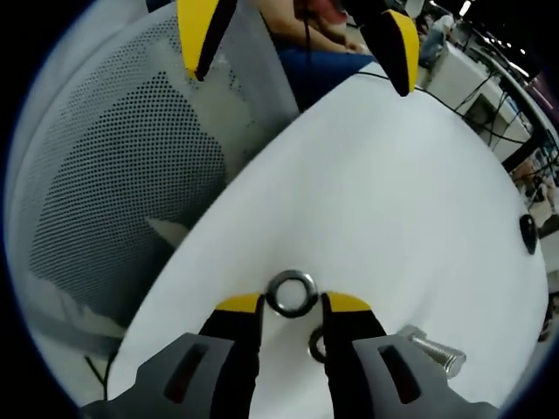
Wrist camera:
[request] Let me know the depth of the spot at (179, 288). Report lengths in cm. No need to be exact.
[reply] 13 cm
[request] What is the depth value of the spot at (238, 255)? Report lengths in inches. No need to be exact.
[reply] 5 in
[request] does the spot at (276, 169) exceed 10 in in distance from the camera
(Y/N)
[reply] N
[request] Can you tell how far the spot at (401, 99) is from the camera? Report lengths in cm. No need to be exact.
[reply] 19 cm
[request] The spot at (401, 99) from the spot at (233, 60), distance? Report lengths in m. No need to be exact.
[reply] 0.23 m
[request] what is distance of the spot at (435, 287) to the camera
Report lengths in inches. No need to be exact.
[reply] 5 in
